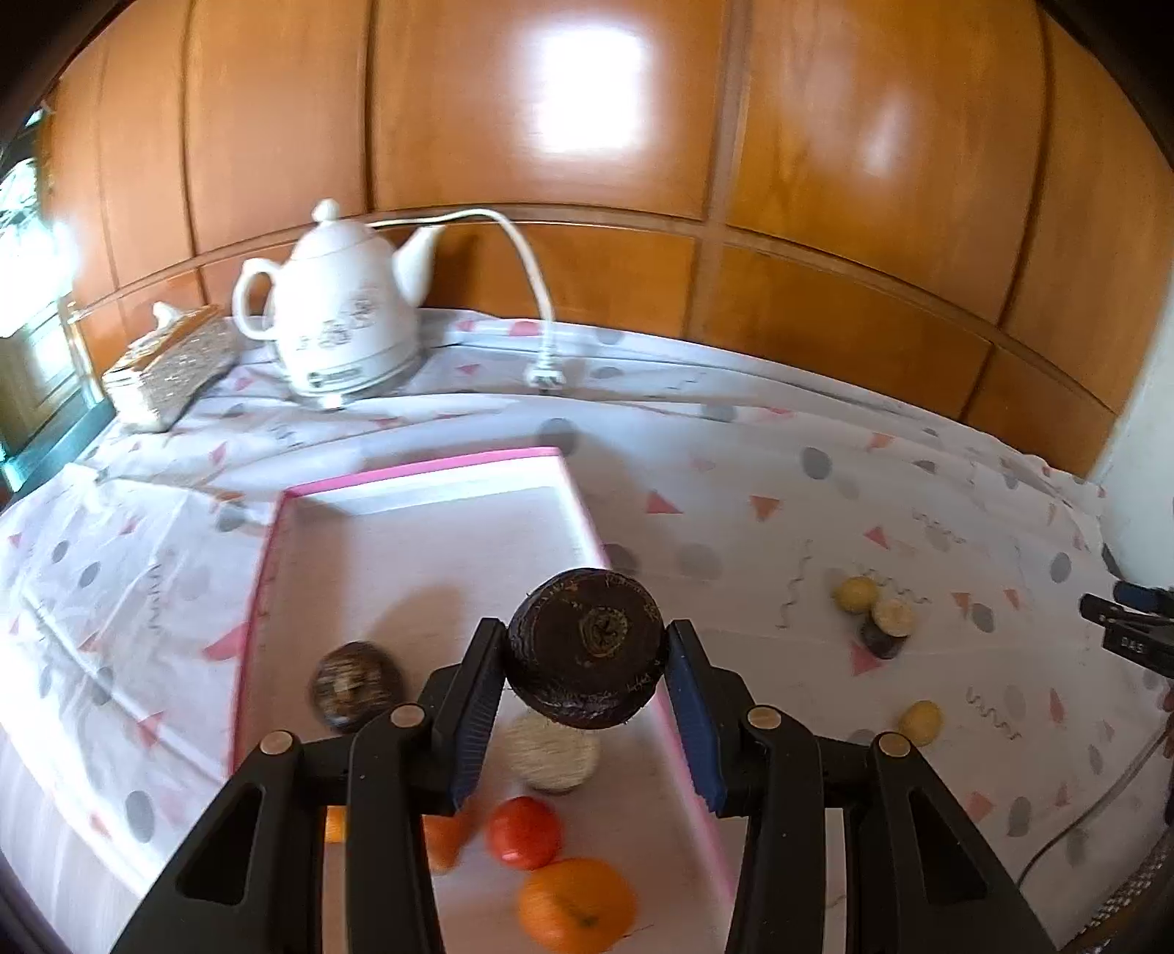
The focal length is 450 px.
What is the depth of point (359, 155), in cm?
34.3
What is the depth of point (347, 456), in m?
0.30
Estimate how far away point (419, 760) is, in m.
0.07
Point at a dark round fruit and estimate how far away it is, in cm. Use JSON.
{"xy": [588, 641], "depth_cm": 10.8}
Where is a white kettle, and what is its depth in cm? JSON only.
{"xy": [348, 296], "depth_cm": 32.2}
